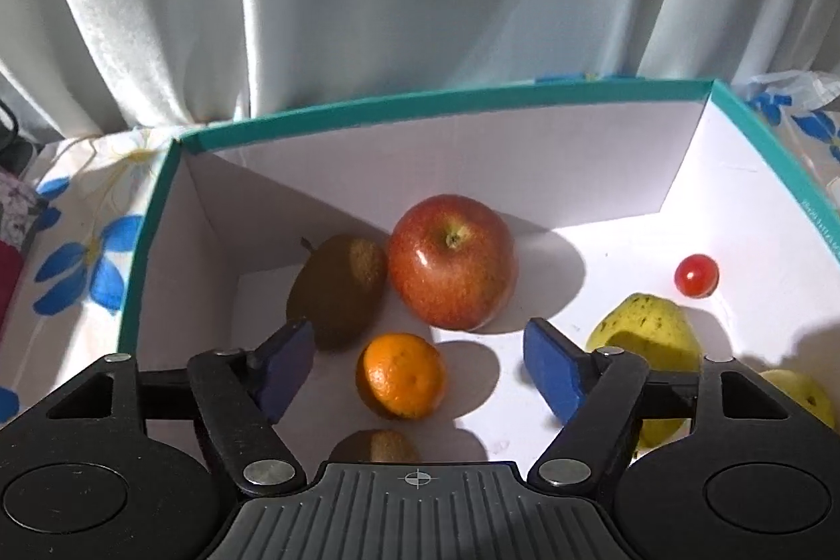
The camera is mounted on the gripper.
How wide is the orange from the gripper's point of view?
3.9 cm.
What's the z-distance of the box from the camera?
17.5 cm.
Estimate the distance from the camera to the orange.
20.6 cm.
